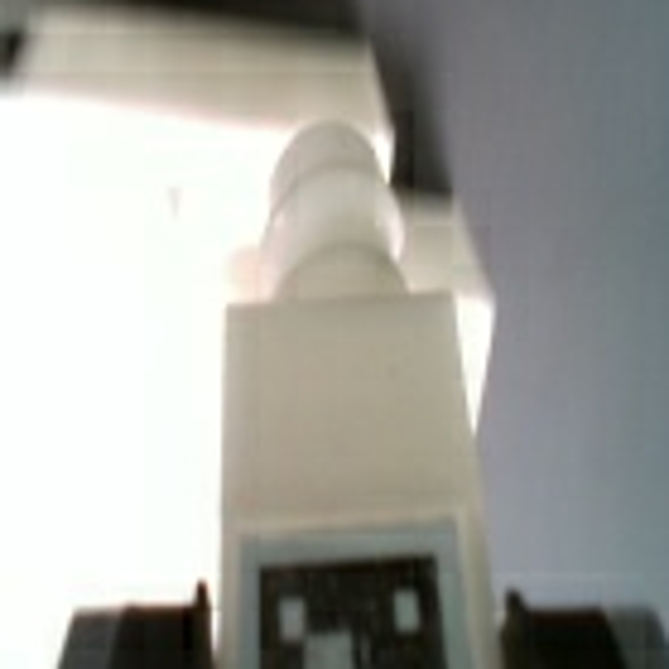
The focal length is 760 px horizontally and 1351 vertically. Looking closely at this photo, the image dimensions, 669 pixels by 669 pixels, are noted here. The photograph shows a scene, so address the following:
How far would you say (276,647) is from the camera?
77mm

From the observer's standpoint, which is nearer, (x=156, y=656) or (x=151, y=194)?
(x=156, y=656)

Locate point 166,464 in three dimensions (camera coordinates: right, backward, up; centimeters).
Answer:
(-4.4, -19.7, -1.9)

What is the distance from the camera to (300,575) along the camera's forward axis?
79 millimetres

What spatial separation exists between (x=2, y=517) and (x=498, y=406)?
0.13 m

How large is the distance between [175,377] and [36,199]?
4.1 centimetres

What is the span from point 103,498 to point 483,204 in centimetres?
10.6

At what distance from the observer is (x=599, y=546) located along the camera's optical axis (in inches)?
8.87

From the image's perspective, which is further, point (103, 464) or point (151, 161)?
point (103, 464)

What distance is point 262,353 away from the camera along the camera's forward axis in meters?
0.09

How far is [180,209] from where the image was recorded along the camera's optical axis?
17.6 cm

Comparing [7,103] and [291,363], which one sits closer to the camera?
[291,363]

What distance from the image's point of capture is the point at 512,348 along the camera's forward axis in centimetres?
20.1

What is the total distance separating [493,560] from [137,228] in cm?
11.4

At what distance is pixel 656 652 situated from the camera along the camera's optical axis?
0.08 metres

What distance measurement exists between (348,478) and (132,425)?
121 millimetres

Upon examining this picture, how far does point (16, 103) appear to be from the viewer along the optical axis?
0.14 metres

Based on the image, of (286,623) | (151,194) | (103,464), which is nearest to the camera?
(286,623)

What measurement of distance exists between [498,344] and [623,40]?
2.03 inches

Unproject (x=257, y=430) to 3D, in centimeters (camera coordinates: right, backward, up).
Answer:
(-0.9, -8.6, -0.6)

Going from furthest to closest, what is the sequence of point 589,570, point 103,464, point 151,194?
1. point 589,570
2. point 103,464
3. point 151,194

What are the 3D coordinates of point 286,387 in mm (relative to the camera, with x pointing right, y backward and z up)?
(-6, -88, -3)

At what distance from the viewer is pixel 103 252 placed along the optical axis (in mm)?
177
